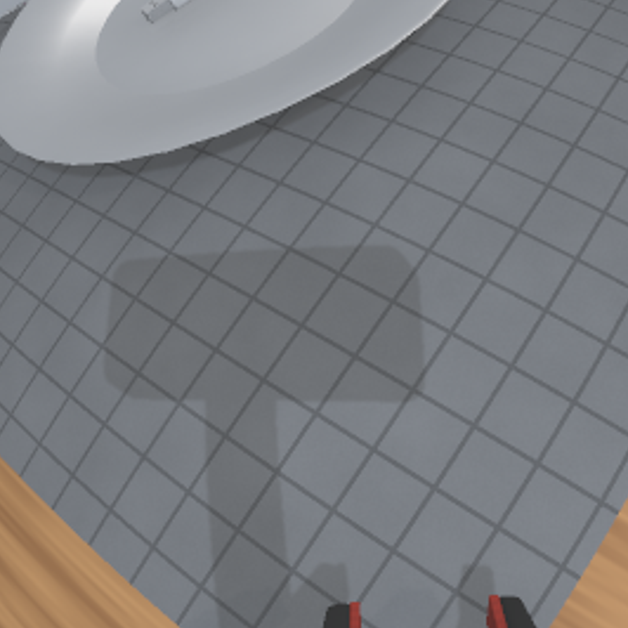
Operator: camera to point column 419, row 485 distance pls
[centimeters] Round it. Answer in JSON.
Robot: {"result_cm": 15}
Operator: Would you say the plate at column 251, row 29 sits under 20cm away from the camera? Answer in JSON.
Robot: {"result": false}
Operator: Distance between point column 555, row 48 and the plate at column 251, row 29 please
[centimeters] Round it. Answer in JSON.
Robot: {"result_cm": 12}
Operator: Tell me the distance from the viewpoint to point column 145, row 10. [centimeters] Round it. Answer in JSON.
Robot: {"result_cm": 26}
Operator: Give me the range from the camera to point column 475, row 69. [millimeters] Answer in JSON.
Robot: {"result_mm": 208}
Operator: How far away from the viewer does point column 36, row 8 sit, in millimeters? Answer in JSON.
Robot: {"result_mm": 283}
